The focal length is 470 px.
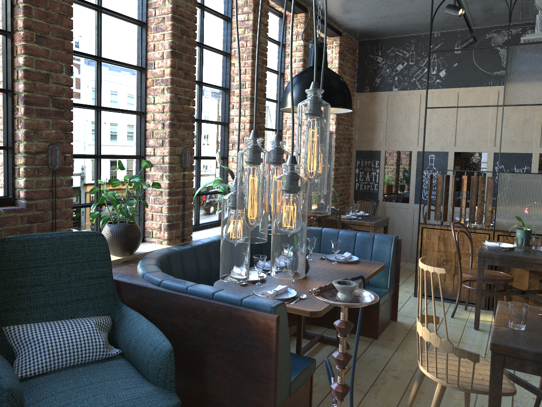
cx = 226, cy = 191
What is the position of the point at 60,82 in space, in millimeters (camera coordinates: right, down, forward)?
(-958, -622, 2678)

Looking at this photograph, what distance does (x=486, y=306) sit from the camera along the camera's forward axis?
15.8 feet

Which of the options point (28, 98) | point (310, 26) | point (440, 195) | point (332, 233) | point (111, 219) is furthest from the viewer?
point (310, 26)

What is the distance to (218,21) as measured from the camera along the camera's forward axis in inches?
177

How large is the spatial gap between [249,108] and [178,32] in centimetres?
123

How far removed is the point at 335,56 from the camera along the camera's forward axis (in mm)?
6531

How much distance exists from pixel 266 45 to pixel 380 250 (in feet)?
7.54

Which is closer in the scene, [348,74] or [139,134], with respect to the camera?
[139,134]

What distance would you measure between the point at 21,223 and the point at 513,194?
453 cm

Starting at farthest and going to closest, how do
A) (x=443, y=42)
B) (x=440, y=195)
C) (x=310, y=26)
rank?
(x=443, y=42) → (x=310, y=26) → (x=440, y=195)

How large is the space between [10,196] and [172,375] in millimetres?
1347

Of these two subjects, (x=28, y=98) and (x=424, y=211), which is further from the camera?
(x=424, y=211)

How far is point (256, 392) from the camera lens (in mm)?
2250

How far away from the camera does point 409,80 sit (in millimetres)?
6793

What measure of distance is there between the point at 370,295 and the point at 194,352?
1.46 metres

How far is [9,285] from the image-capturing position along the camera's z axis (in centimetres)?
230

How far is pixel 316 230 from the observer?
4.61 m

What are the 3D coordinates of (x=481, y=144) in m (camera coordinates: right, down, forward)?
(3.46, -0.64, 6.32)

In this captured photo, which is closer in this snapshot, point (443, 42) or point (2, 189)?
point (2, 189)

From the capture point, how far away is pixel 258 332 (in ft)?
7.31

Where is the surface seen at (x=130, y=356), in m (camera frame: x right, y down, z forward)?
(-0.48, 0.82, 2.31)

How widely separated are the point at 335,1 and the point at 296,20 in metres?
0.48

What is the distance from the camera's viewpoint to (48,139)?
8.67 feet
